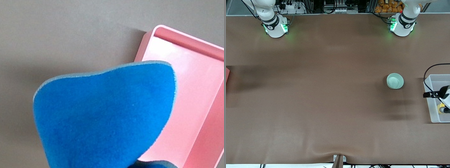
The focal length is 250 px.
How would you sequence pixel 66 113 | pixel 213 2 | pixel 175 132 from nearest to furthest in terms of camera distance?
pixel 66 113 < pixel 213 2 < pixel 175 132

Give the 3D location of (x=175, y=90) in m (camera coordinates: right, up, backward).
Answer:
(0.046, -0.005, -0.186)

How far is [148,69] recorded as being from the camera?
0.189 m

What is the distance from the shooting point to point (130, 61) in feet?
1.893

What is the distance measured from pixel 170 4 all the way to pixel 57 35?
0.849 feet

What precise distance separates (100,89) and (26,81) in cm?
42.1

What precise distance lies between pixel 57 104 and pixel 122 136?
57 millimetres

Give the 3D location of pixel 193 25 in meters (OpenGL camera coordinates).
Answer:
(0.183, 0.130, -0.581)

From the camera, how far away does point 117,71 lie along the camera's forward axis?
7.40 inches

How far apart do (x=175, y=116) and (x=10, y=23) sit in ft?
1.442

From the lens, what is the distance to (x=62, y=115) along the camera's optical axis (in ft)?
0.559

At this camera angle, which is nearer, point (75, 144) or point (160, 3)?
point (75, 144)

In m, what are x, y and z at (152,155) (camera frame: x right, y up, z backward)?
(0.105, -0.185, -0.626)

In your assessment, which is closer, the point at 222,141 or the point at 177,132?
the point at 222,141

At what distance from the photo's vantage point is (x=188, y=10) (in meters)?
0.573

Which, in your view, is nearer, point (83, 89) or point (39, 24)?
point (83, 89)

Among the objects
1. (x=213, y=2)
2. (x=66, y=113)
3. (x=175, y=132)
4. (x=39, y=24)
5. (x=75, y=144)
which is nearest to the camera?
(x=75, y=144)

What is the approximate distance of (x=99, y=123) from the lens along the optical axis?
156 mm

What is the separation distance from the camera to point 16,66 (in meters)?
0.546

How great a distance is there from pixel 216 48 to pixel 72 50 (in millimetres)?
299

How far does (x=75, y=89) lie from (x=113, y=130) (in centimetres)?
5.0

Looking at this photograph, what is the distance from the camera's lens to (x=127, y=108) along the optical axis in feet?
0.532

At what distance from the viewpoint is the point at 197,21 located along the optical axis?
0.580 m
